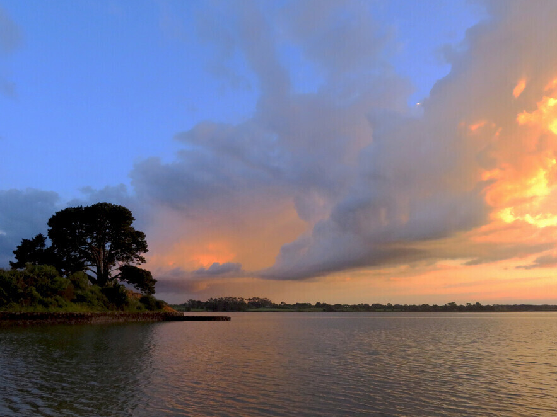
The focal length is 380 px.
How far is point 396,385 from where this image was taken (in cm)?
1817

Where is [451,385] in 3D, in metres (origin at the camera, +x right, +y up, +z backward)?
(8.22, -8.50, -18.44)

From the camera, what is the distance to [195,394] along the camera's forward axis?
1582cm

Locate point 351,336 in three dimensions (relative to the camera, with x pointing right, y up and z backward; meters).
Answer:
(8.85, -15.84, -47.04)

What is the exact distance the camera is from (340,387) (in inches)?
681

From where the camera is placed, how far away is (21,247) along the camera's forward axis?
7405 cm

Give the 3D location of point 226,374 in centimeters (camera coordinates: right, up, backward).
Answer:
(-285, -901, -2037)

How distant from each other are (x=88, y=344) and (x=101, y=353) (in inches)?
233

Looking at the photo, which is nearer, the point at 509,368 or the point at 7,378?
the point at 7,378

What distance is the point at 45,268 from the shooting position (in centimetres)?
5807

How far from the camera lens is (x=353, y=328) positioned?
6705 cm

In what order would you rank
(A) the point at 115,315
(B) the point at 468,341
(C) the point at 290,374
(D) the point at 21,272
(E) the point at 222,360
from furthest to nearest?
1. (A) the point at 115,315
2. (D) the point at 21,272
3. (B) the point at 468,341
4. (E) the point at 222,360
5. (C) the point at 290,374

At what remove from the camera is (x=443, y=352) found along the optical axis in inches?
1239

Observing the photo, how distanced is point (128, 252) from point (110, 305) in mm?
11450

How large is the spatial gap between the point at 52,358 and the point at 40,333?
18.9m

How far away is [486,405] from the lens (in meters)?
15.2

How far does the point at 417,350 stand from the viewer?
1280 inches

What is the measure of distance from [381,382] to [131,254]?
67668mm

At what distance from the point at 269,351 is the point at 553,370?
18.7 m

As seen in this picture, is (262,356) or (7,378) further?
(262,356)

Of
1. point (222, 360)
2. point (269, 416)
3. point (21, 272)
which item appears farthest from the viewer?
point (21, 272)

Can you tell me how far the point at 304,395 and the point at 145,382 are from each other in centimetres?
776
